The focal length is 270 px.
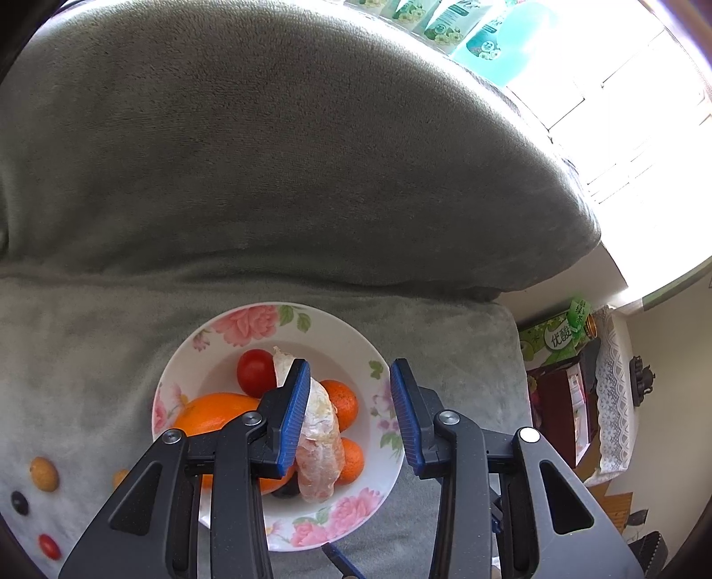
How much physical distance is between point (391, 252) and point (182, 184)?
6.62 inches

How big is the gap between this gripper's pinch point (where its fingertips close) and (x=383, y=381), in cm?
8.2

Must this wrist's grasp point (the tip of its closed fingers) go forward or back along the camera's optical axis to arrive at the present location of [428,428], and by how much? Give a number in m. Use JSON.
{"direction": "back", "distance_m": 0.058}

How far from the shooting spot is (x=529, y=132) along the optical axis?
144 millimetres

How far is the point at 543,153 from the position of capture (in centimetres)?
14.2

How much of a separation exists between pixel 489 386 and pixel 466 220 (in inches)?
8.28

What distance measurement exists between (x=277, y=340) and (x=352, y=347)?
5.6 centimetres

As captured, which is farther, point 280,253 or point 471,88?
point 280,253

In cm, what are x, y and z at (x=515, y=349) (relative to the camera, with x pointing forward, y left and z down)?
(34.0, -23.6, 7.6)

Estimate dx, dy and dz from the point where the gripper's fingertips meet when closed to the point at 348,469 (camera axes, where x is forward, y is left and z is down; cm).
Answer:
(2.6, 0.2, 8.0)

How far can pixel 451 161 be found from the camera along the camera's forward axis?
0.141 m

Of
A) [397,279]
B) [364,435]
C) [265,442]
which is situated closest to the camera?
[265,442]

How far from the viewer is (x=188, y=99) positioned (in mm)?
81

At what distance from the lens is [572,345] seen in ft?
1.680

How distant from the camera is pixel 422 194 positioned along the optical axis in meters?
0.167

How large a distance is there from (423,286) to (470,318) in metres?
0.081

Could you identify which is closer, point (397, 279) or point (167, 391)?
point (167, 391)

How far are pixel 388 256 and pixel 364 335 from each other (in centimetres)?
7.2

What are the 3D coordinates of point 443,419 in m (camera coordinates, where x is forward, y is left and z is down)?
(0.075, -0.028, 0.038)

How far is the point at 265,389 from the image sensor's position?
160 millimetres

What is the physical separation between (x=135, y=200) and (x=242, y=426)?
0.497 feet

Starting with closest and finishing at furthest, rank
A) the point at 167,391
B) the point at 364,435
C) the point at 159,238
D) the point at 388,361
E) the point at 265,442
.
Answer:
the point at 265,442
the point at 167,391
the point at 159,238
the point at 364,435
the point at 388,361

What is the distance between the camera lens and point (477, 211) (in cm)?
18.5

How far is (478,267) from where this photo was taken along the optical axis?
27.2 cm

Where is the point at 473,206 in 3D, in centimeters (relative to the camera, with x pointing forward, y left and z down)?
(18.0, -9.0, -6.7)

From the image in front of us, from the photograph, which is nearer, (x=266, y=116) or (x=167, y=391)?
(x=266, y=116)

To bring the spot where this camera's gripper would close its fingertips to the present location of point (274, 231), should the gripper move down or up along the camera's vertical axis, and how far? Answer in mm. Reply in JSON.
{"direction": "up", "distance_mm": 81}
